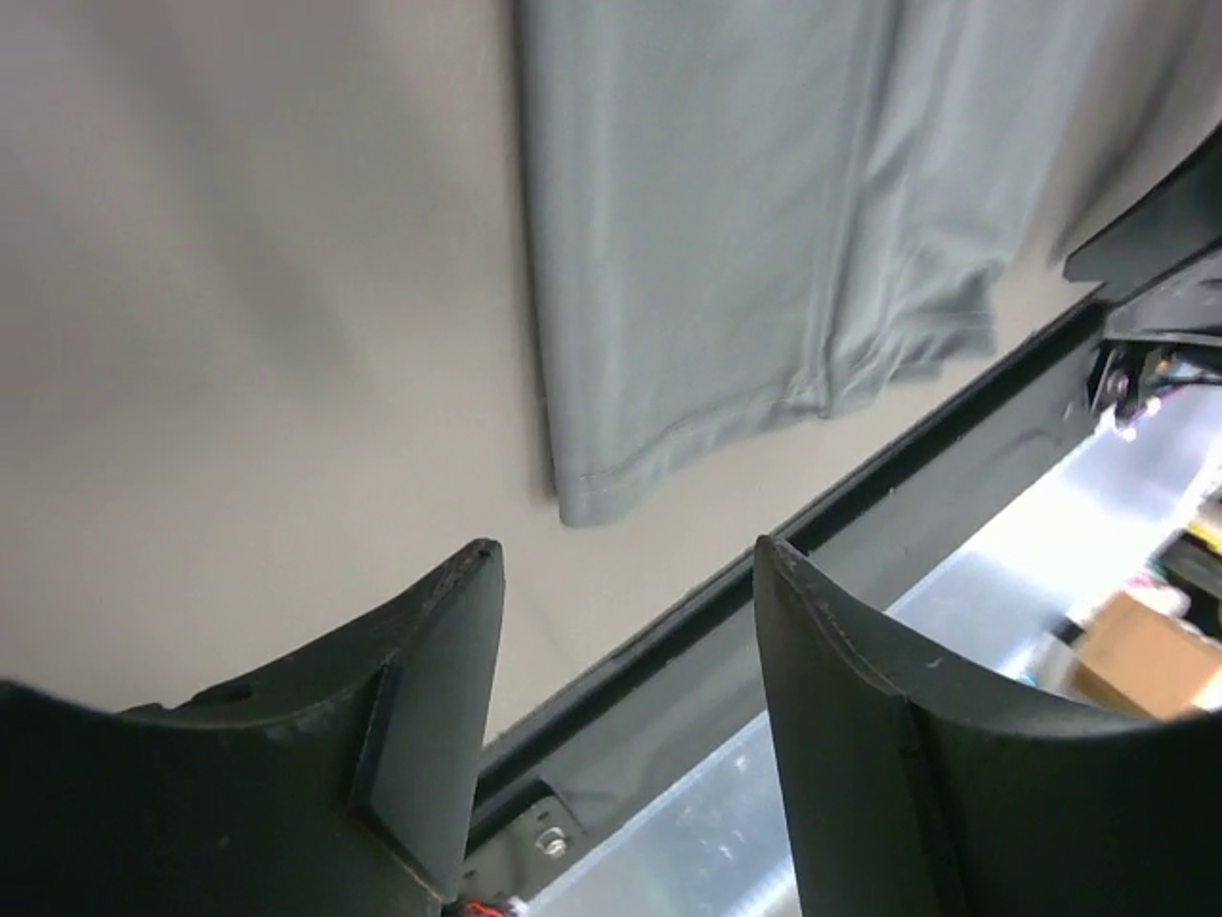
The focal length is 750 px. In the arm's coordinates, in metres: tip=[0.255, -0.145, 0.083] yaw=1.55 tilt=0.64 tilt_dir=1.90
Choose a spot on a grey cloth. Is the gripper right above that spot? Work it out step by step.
Grey cloth: at (783, 191)
Where the gripper would land: (465, 388)
Error right in the picture ≈ 0.111 m
Error up in the picture ≈ 0.030 m
Picture right, in the arm's axes = (cos(yaw), sin(yaw)) = (cos(1.55), sin(1.55)) = (0.021, 1.000)
Picture up, in the arm's axes = (-sin(yaw), cos(yaw)) = (-1.000, 0.021)
Move = error right × picture right + error up × picture up = 0.111 × (0.021, 1.000) + 0.030 × (-1.000, 0.021) = (-0.028, 0.112) m
New position = tip + move = (0.255, -0.145) + (-0.028, 0.112) = (0.227, -0.033) m
Distance to move = √((-0.028)² + 0.112²) = 0.115 m
Lined up (within 0.02 m)? 0.115 ≥ 0.02, so no
